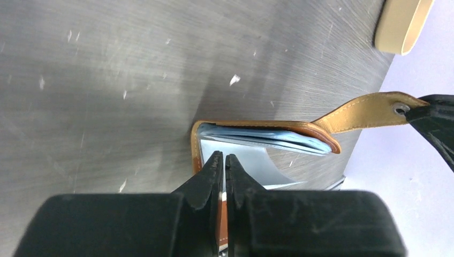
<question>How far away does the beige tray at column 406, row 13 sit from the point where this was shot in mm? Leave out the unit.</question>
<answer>321</answer>
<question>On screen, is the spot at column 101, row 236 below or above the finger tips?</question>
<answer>below</answer>
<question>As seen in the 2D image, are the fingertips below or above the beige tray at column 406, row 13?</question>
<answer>below</answer>
